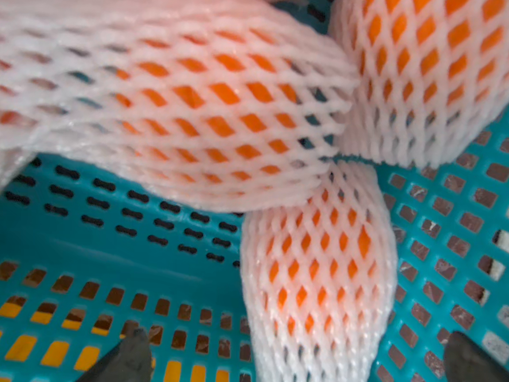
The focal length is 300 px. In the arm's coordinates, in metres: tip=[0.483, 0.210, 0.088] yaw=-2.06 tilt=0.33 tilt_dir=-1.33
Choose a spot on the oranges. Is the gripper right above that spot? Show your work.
Oranges: at (313, 273)
Spot straight below the gripper: (287, 313)
Error right in the image ~ 0.010 m
Error up in the image ~ 0.012 m
Image right, in the arm's axes = (cos(yaw), sin(yaw)) = (cos(-2.06), sin(-2.06)) = (-0.470, -0.883)
Image up, in the arm's axes = (-sin(yaw), cos(yaw)) = (0.883, -0.470)
Move = error right * image right + error up * image up = 0.010 * (-0.470, -0.883) + 0.012 * (0.883, -0.470) = (0.006, -0.014) m
Goal = tip + move = (0.483, 0.210) + (0.006, -0.014) = (0.489, 0.196) m
Length of the move = sqrt(0.006**2 + (-0.014)**2) = 0.015 m
Lined up (within 0.02 m)? 0.015 < 0.02, so yes
